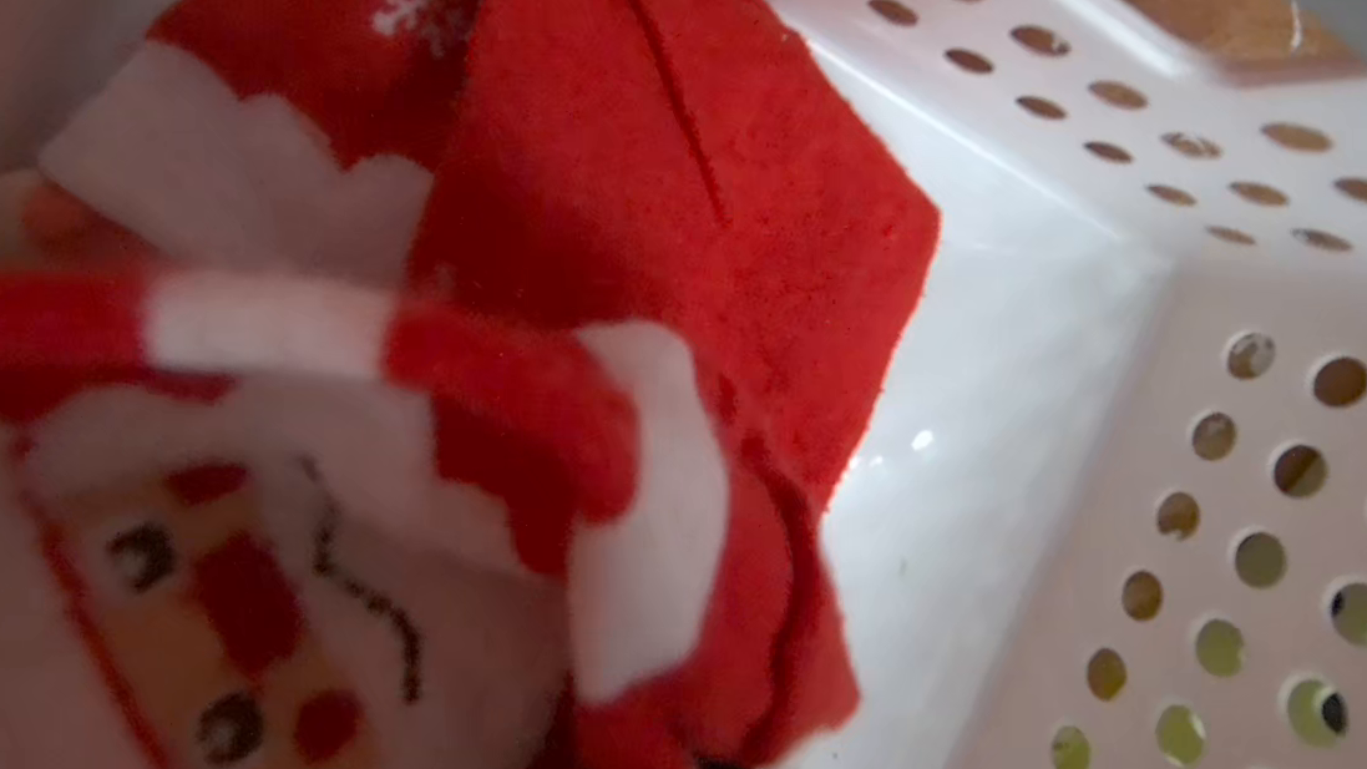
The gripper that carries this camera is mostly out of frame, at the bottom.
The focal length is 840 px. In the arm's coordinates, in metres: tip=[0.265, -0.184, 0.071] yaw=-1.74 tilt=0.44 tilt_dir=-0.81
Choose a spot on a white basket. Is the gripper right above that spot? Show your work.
White basket: at (1154, 218)
Going straight down, the gripper lands at: (578, 555)
Gap right in the picture ≈ 0.103 m
Gap up in the picture ≈ 0.052 m
Picture right, in the arm's axes = (cos(yaw), sin(yaw)) = (cos(-1.74), sin(-1.74)) = (-0.168, -0.986)
Picture up, in the arm's axes = (-sin(yaw), cos(yaw)) = (0.986, -0.168)
Move = gap right × picture right + gap up × picture up = 0.103 × (-0.168, -0.986) + 0.052 × (0.986, -0.168) = (0.034, -0.110) m
New position = tip + move = (0.265, -0.184) + (0.034, -0.110) = (0.299, -0.294) m
Length of the move = √(0.034² + (-0.110)²) = 0.115 m
Lined up (within 0.02 m)? 0.115 ≥ 0.02, so no
